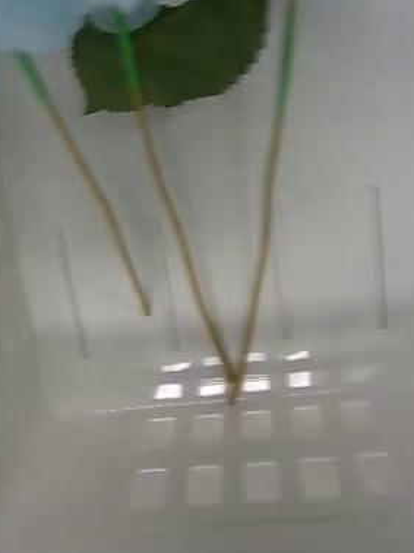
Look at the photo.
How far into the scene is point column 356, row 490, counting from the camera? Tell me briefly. Approximately 0.25 m.
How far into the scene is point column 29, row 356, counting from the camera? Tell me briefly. Approximately 0.30 m.
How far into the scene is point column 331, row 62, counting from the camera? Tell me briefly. Approximately 0.26 m.
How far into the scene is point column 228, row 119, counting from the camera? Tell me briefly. Approximately 0.27 m.
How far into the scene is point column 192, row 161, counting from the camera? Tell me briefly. Approximately 0.28 m.
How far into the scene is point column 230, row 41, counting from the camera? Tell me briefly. Approximately 0.24 m.
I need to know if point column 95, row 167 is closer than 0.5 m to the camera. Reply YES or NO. YES
